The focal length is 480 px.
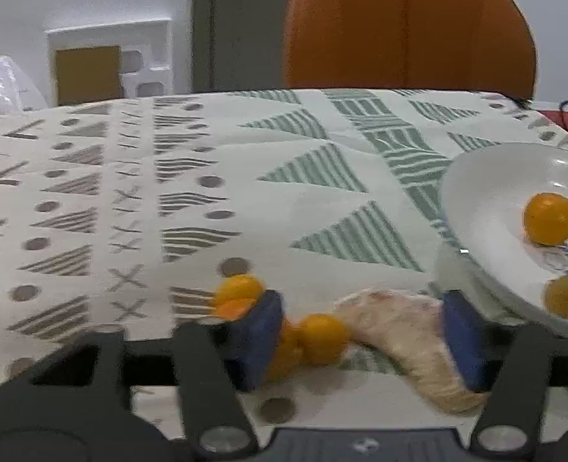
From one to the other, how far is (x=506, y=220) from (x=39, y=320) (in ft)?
1.007

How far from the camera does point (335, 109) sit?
0.462 m

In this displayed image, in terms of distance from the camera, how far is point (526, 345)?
0.084 metres

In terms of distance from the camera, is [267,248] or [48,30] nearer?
[267,248]

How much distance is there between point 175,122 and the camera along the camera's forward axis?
42.9cm

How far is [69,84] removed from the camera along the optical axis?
1.502m

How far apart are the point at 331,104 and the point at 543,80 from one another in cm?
94.2

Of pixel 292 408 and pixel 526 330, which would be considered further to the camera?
pixel 292 408

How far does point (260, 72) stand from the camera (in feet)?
5.480

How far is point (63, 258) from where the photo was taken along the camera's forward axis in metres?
0.272

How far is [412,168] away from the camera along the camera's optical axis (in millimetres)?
368

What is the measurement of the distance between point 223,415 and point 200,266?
207mm

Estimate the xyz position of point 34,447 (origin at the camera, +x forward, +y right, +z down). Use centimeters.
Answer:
(5.8, -3.8, 3.2)

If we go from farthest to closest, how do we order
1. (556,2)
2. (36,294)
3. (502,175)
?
(556,2) → (502,175) → (36,294)

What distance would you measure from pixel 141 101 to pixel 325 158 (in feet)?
0.726

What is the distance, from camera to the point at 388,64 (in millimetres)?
742

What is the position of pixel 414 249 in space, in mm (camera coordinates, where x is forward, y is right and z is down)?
(295, 83, 12)

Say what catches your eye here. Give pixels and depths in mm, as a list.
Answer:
- chair (407, 18): 733 mm
